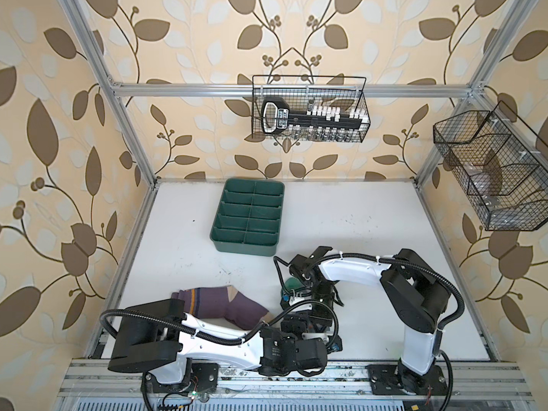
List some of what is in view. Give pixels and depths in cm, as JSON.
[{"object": "green divided plastic tray", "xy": [245, 222], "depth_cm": 101.2}, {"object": "black tool in basket", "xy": [278, 117], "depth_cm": 84.7}]
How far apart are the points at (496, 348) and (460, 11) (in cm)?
97.8
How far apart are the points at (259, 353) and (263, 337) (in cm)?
3.7
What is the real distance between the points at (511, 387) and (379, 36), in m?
1.031
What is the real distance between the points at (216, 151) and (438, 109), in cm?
83.5
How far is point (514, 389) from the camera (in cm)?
74.0
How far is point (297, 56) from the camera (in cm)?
86.7
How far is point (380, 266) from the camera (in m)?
0.538
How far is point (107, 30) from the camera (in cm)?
81.9
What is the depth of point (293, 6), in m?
0.767
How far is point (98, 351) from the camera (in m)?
0.814
